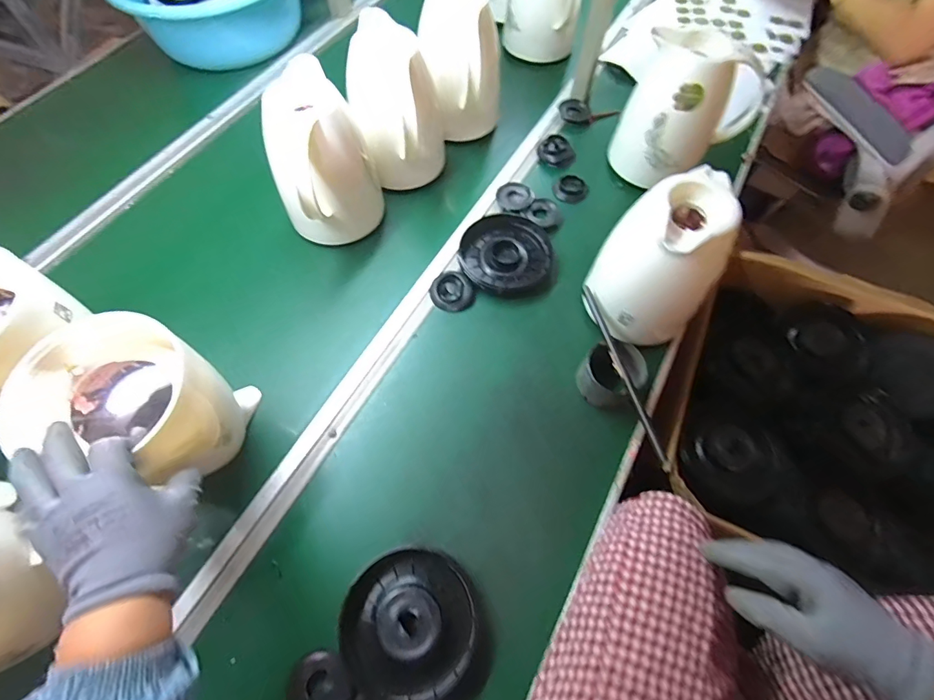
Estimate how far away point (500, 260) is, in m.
0.642
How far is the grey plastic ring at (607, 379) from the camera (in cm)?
55.4
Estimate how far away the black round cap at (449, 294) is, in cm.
62.5
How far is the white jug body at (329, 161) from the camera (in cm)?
60.8
